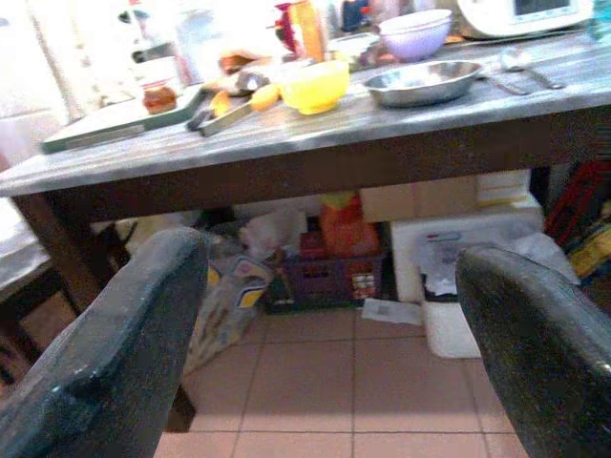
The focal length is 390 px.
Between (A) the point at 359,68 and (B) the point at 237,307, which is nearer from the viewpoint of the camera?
(A) the point at 359,68

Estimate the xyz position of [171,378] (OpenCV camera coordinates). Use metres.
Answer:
(-0.027, 0.030, 0.077)

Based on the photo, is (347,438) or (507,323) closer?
(507,323)

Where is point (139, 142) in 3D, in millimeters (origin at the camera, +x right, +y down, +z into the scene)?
(-286, -141, 654)

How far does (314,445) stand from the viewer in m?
0.865

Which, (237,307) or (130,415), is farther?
(237,307)

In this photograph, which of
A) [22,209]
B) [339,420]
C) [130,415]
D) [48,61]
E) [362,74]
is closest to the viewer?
[130,415]

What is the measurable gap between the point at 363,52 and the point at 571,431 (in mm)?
854

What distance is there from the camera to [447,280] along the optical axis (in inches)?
34.20

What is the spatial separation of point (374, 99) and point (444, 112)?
0.346ft

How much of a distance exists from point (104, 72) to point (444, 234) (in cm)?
104.3

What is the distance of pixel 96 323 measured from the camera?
0.062m

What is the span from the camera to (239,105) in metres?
0.746

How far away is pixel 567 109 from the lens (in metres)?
0.441

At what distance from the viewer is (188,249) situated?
0.284 feet

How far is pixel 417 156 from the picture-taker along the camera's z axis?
51.1 cm

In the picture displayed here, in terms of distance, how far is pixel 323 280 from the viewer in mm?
1172

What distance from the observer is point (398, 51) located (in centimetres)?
79.0

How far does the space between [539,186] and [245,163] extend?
985 millimetres

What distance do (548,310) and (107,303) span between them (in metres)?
0.076

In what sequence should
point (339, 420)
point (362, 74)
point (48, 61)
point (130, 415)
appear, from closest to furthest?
point (130, 415) < point (362, 74) < point (339, 420) < point (48, 61)

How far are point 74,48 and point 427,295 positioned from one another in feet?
3.782

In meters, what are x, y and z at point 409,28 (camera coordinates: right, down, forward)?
(0.195, -0.384, 0.752)
